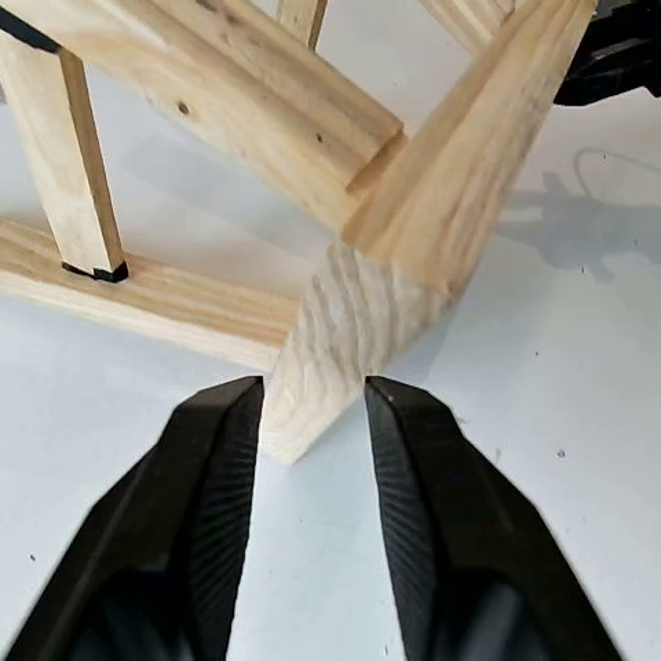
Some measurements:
the thinner crossbar at (68,152) overall length (meters): 0.09
the thinner crossbar at (68,152) physical width (meters): 0.03
the thinner crossbar at (68,152) distance to camera (meters): 0.15
